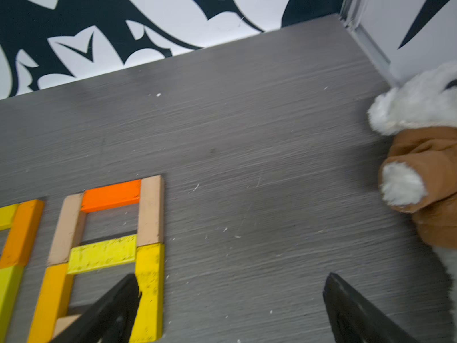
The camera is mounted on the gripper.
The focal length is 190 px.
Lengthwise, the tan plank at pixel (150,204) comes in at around 9.0 cm.
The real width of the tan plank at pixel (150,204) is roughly 3.5 cm.
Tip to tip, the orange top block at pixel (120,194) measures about 9.0 cm.
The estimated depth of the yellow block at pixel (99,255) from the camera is 24.7 cm.
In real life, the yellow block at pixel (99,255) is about 9.3 cm long.
